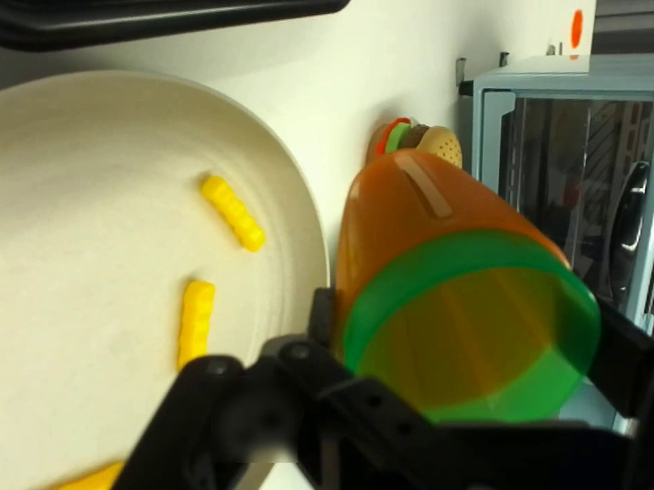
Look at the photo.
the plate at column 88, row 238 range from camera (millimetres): 220
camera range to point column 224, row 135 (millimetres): 243
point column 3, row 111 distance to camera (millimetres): 173
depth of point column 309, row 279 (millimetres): 324
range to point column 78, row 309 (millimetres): 223
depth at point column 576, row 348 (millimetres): 143
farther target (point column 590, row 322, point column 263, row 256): point column 263, row 256
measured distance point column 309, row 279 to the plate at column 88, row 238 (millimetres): 140
